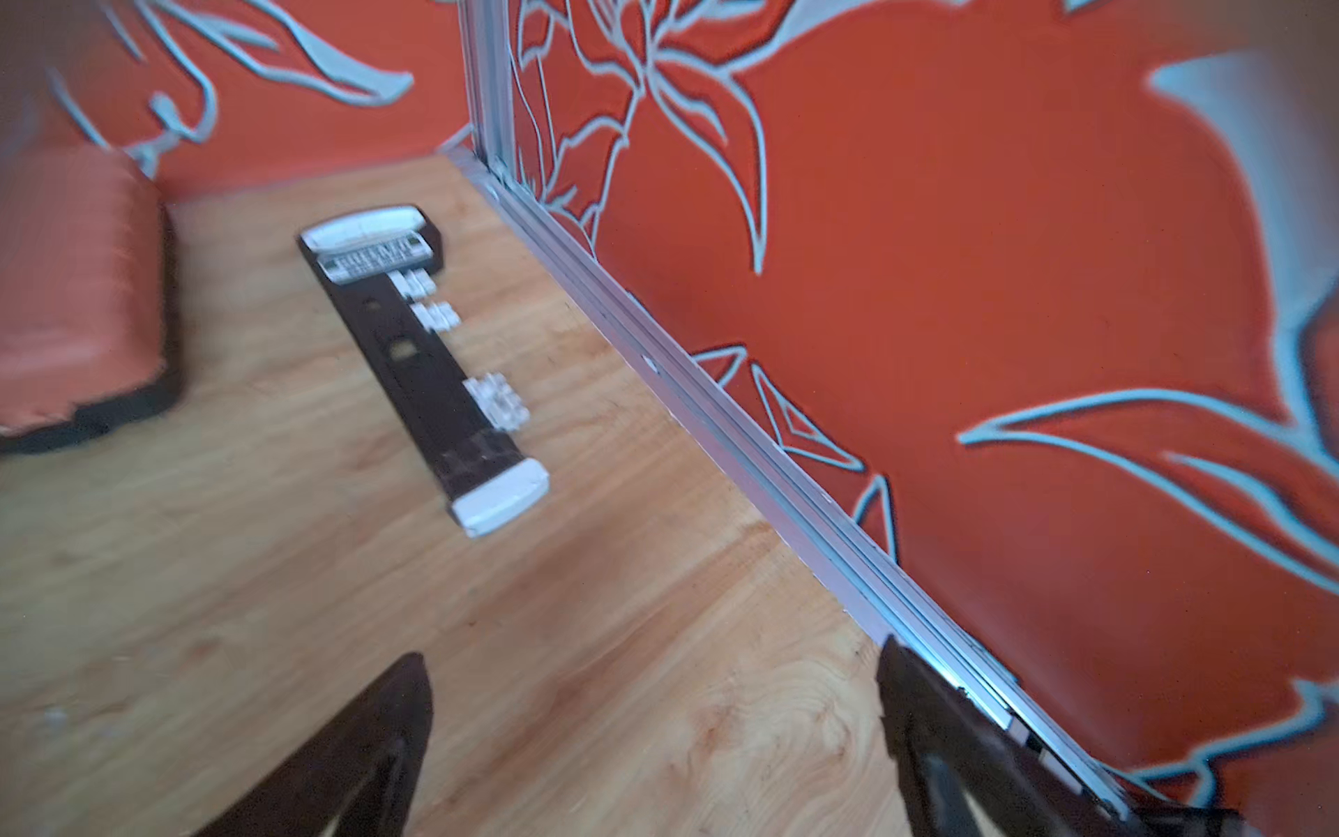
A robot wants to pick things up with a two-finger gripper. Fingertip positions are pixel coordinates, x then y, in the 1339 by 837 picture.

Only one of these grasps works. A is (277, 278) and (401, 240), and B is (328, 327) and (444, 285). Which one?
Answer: B

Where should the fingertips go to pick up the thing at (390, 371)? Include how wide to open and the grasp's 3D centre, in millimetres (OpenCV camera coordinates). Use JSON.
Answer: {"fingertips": [[354, 383], [471, 317]], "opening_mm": 87, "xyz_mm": [-162, -39, 319]}

